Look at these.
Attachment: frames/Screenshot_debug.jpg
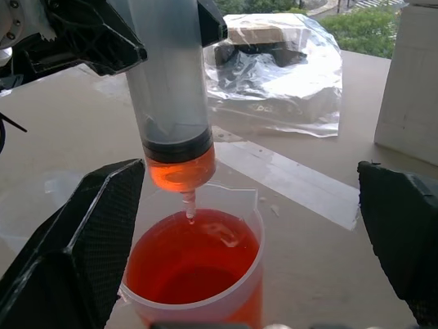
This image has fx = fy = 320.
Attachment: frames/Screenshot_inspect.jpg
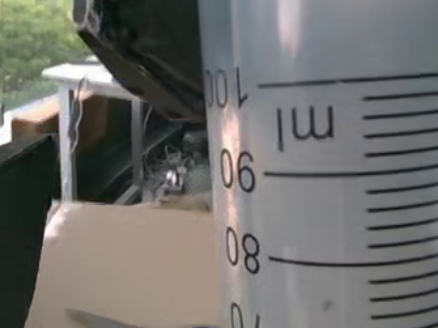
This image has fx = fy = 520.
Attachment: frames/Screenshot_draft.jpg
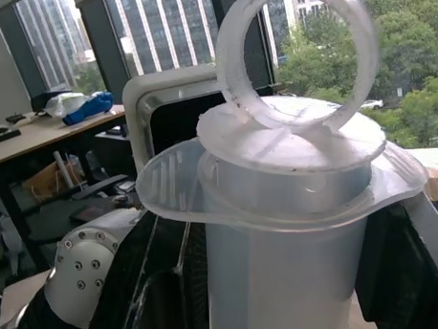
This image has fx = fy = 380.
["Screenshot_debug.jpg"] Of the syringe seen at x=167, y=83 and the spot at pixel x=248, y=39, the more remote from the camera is the spot at pixel x=248, y=39.
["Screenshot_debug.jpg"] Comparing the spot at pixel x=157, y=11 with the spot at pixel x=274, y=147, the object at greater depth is the spot at pixel x=274, y=147.
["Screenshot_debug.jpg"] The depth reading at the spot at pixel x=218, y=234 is nine inches.
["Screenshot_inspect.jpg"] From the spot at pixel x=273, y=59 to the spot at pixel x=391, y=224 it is one inch.
